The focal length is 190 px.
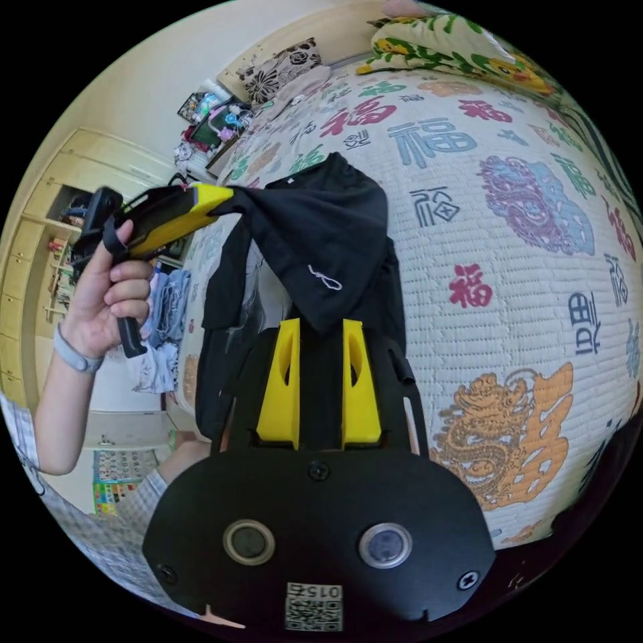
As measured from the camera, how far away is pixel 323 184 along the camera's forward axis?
0.25 m

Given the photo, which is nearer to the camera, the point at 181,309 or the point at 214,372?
the point at 214,372

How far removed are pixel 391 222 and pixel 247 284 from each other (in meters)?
0.26

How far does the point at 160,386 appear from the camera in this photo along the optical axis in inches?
18.60

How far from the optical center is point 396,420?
63 mm

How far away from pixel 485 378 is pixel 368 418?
142 millimetres

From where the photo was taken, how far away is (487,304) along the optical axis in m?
0.13

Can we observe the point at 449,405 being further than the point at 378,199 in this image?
No

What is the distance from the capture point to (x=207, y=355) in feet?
1.23

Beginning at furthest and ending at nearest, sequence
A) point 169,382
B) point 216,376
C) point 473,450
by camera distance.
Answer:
point 169,382 → point 216,376 → point 473,450

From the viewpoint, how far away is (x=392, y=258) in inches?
7.28

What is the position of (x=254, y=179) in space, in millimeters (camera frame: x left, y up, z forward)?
(202, 435, 437)

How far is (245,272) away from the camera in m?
0.33

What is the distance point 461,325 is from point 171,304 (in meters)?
0.74

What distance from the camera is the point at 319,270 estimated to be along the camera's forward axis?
0.18 meters

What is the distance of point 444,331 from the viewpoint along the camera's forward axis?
0.501ft

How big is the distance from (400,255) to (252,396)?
19.1cm

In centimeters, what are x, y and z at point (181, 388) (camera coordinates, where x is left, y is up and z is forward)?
(44.6, -19.6, 47.7)

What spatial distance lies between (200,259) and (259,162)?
38.9 centimetres

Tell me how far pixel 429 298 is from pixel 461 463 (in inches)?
6.51

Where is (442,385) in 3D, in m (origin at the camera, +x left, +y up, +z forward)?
(-0.109, -0.054, 0.147)

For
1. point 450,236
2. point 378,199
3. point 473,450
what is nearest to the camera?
point 473,450

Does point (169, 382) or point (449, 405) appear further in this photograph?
point (169, 382)
